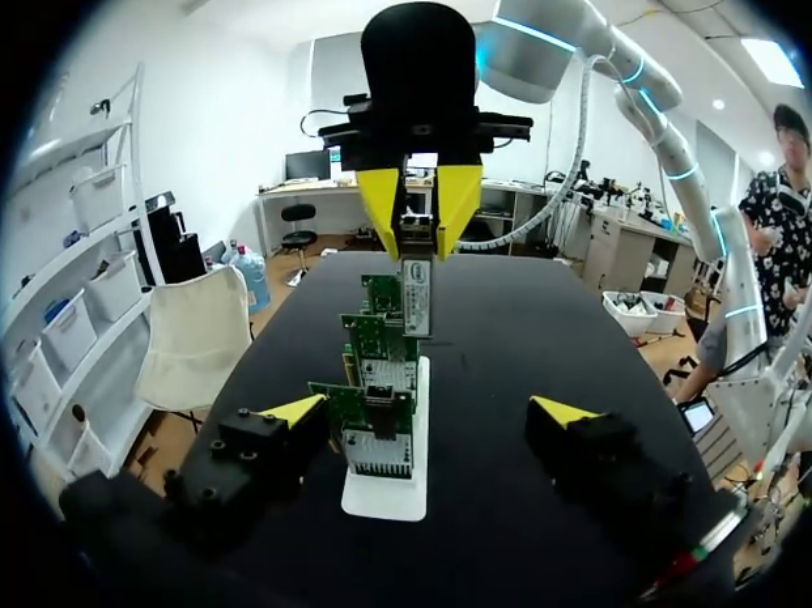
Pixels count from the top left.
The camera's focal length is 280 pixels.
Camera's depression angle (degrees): 32
